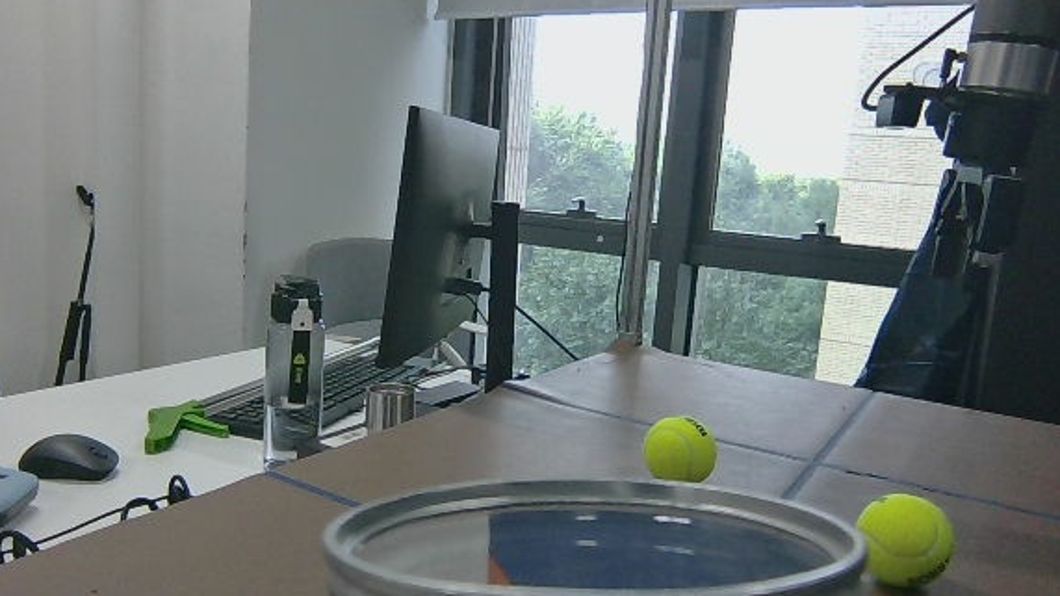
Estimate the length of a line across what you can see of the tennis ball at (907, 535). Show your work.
Real span: about 6.6 cm
Opposite edges: (897, 494), (919, 586)
Apparent span = sqrt((919 - 897)^2 + (586 - 494)^2) = 95 px
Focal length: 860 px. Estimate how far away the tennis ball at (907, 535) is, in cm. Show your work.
Depth = focal length * real span / apparent span = 860 * 6.6 / 95 = 59.7 cm
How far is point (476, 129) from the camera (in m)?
1.26
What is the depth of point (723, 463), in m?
0.89
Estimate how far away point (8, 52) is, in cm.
242.8
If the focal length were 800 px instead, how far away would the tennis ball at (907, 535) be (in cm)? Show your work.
Depth = focal length * real span / apparent span = 800 * 6.6 / 95 = 55.6 cm
